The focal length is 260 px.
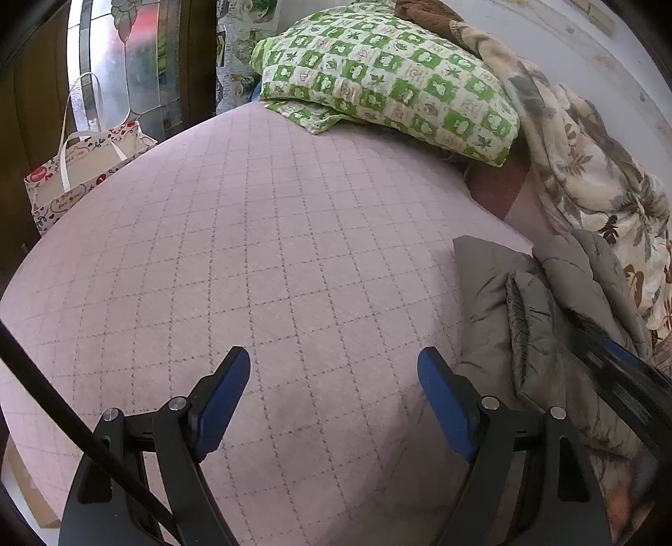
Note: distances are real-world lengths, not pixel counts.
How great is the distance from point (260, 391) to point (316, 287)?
10.1cm

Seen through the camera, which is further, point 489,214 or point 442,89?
point 489,214

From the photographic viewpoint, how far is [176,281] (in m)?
0.198

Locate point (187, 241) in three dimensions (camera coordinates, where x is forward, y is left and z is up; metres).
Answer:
(0.226, 0.146, 0.039)

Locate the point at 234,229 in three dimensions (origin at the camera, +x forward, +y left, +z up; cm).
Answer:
(24.6, 10.2, 5.2)

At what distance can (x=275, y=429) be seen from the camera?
148 millimetres

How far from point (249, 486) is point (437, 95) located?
1.566 feet

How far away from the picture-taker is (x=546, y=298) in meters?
0.162

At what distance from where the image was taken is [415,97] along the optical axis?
0.300 m

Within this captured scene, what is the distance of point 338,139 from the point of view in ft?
1.286

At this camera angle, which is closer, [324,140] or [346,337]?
[346,337]

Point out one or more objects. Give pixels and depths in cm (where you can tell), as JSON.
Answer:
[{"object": "printed tote bag", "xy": [80, 167]}, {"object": "glass door", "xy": [113, 55]}, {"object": "leaf-print blanket", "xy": [588, 177]}, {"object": "jacket", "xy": [542, 318], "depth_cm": 14.9}, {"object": "bare bed", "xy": [261, 251], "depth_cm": 23.6}, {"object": "green-and-white checked pillow", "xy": [390, 80], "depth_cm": 29.9}]

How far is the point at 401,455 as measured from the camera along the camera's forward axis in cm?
13.9

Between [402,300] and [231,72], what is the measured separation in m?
0.750

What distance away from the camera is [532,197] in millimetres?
359

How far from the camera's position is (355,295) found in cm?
22.7

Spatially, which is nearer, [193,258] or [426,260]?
[193,258]
